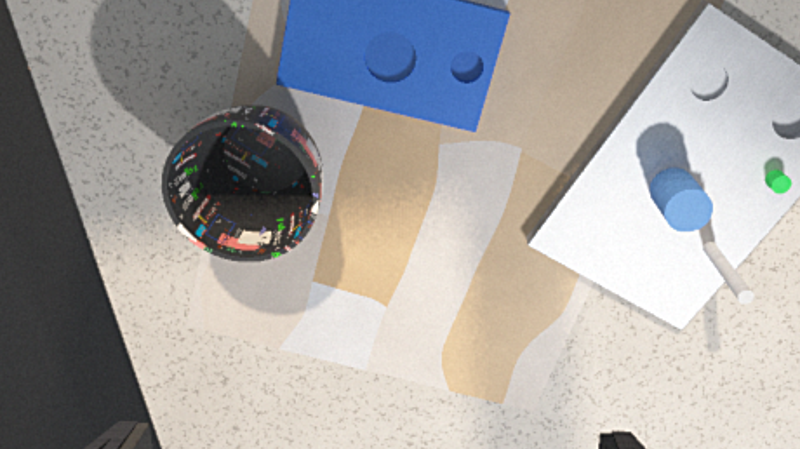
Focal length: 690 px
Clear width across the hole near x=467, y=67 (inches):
0.8 inches
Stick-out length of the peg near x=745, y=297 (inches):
2.3 inches
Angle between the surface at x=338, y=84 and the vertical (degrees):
90 deg
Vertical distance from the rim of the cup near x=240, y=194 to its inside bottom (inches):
2.5 inches
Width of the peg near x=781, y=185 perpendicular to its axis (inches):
0.5 inches
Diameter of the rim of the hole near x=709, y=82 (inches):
0.9 inches
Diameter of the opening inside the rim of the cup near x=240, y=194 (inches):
3.2 inches
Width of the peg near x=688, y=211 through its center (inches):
1.2 inches
